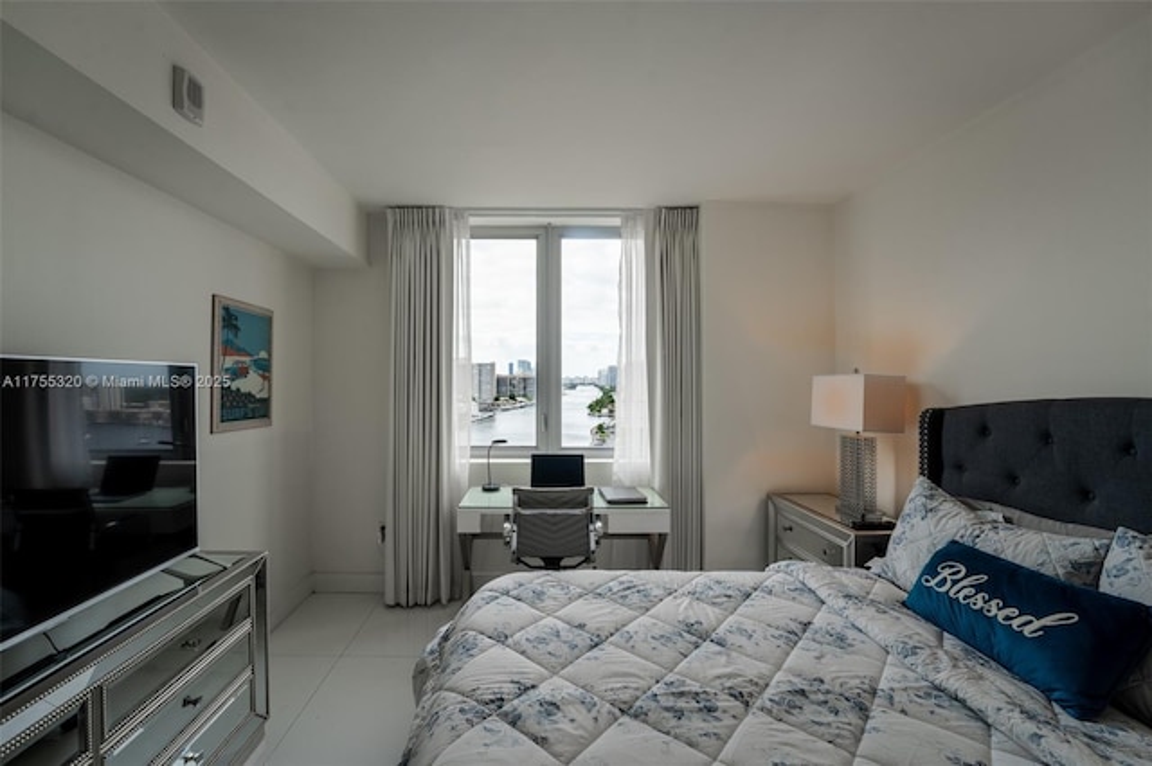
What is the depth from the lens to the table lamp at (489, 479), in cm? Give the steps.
Opposite edges: (498, 438), (489, 492)
Actual size across the line of sight ≈ 36.8 cm
Apparent size = √((498 − 489)² + (492 − 438)²) = 55 px
Focal length ≈ 490 px
Distance = focal length × actual size / apparent size = 490 × 36.8 / 55 = 327.9 cm
